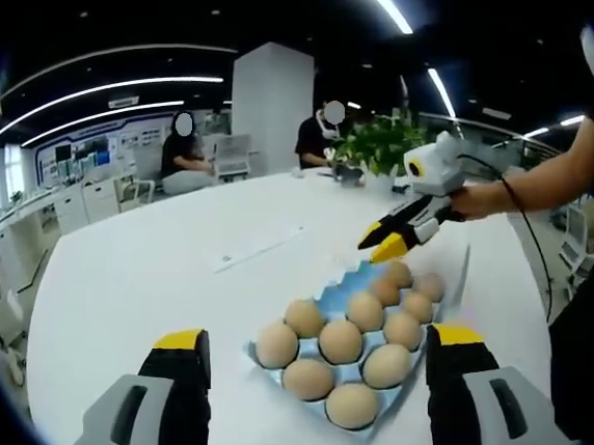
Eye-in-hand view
From where this photo was taken, how far away is pixel (x=340, y=256)? roughly 41.1 cm
What's the length of the vector from pixel (x=232, y=79) to pixel (x=489, y=133)? roughly 555.3 cm
Find the difference in distance from the camera, pixel (x=232, y=79) versus pixel (x=402, y=254). roughly 343.5 cm
Report the depth value at pixel (x=494, y=277). roughly 30.3 cm
Pixel (x=285, y=82) closer than 200 cm to the lens? Yes or no? no
checking depth order, pixel (x=191, y=348) or pixel (x=489, y=133) nearer the camera? pixel (x=191, y=348)
Measure how far pixel (x=285, y=82) and pixel (x=340, y=256) are from each other. roughly 348.3 cm
